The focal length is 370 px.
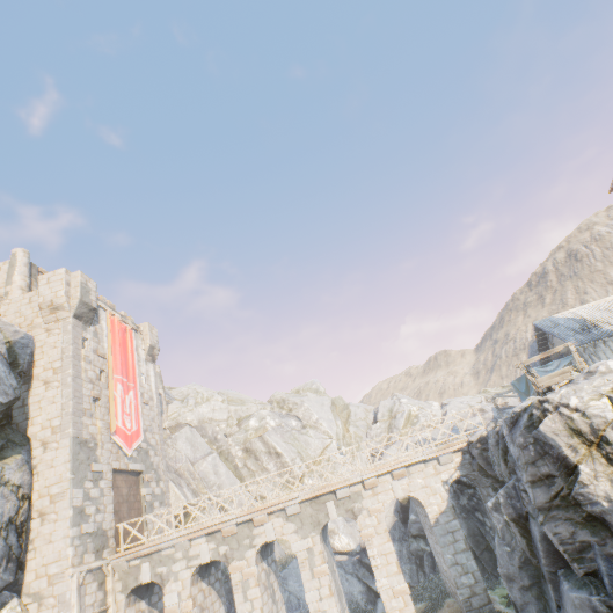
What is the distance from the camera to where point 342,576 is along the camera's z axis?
26.0 meters

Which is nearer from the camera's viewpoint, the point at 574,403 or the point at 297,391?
the point at 574,403

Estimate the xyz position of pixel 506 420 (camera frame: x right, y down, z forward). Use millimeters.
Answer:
(6522, 3712, 11978)

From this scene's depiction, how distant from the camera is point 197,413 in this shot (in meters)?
35.0

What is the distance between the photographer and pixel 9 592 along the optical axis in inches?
563

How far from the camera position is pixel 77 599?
1442cm

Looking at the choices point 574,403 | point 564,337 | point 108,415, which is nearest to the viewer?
point 574,403

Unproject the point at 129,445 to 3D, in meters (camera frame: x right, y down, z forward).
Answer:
(-10.06, 7.93, 21.10)

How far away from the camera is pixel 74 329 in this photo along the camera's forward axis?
790 inches

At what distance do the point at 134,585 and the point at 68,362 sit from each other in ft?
35.7

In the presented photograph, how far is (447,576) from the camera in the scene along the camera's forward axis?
1622 centimetres

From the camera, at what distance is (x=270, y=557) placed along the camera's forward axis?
18.7m

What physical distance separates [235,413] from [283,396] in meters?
6.47

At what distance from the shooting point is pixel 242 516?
1696 cm

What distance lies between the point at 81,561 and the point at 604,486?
62.0ft

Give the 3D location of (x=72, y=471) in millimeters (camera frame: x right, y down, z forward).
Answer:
(-10478, 7399, 16649)

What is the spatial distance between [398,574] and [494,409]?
28.1 m

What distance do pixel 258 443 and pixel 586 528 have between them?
28.4 meters

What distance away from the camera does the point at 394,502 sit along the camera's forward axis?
29577 millimetres

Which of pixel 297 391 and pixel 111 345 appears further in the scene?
pixel 297 391

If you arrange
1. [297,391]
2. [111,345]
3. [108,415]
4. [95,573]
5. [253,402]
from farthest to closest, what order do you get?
[297,391], [253,402], [111,345], [108,415], [95,573]

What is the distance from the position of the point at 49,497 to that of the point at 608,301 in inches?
1449

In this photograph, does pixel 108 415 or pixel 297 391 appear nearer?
pixel 108 415
